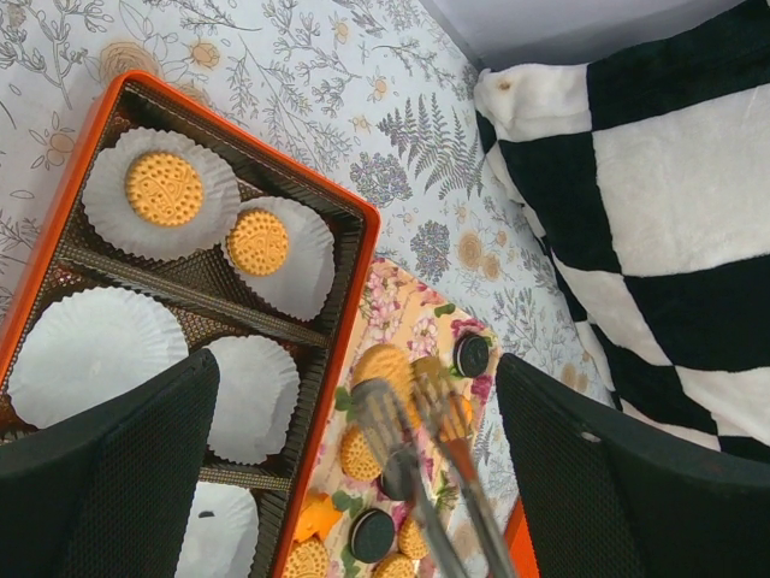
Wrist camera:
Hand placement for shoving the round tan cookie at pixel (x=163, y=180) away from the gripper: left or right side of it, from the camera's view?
Right
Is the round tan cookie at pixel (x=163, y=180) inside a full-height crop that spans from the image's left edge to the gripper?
Yes
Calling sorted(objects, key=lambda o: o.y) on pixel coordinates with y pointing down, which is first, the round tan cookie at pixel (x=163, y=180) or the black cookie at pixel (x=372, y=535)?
The round tan cookie
